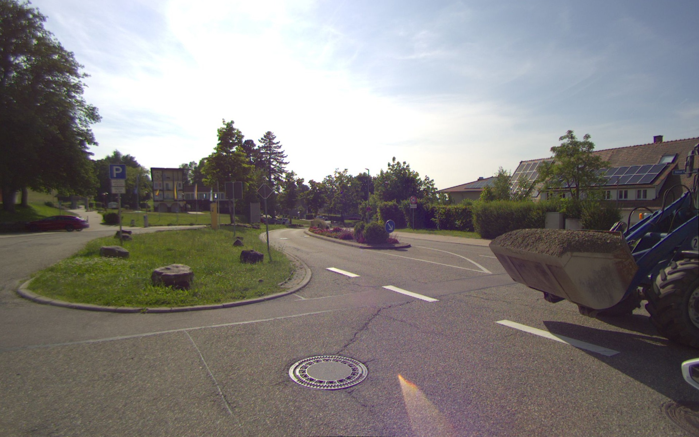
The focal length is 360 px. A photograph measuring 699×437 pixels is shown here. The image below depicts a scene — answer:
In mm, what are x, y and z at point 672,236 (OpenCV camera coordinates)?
(4251, 194, 4753)

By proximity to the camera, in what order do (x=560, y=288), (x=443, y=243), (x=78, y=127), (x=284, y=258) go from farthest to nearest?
(x=78, y=127)
(x=443, y=243)
(x=284, y=258)
(x=560, y=288)

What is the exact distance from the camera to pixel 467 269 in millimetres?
10027

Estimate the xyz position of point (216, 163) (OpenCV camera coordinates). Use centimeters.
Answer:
(-1276, -519, 3379)

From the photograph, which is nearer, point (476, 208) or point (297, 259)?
point (297, 259)

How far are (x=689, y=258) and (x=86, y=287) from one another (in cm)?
890

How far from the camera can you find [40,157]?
35.8m

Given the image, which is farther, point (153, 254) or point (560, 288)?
point (153, 254)

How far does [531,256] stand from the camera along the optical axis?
5038 millimetres

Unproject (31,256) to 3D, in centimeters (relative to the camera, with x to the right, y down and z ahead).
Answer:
(-872, 92, 975)

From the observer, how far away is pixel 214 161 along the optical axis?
110 feet

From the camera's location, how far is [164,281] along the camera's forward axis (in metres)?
6.79

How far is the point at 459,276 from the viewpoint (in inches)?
347

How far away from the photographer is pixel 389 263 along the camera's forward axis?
1104cm

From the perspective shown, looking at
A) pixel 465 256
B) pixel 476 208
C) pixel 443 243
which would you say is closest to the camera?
pixel 465 256

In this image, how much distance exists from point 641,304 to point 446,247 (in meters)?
9.99

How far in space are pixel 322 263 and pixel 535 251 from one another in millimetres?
7292

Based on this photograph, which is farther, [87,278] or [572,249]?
[87,278]

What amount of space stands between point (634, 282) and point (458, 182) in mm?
72662

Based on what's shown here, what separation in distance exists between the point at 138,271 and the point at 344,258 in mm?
6532

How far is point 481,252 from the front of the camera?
14.0 m

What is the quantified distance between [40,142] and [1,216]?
7.08m

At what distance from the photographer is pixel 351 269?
32.3ft
